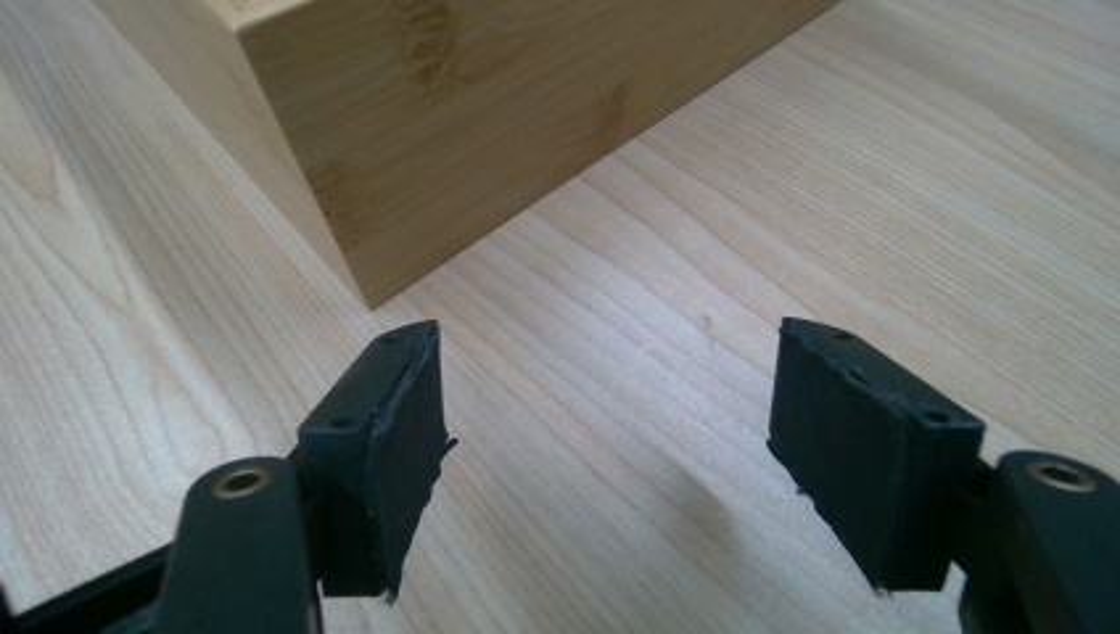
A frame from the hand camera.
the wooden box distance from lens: 4.4 in
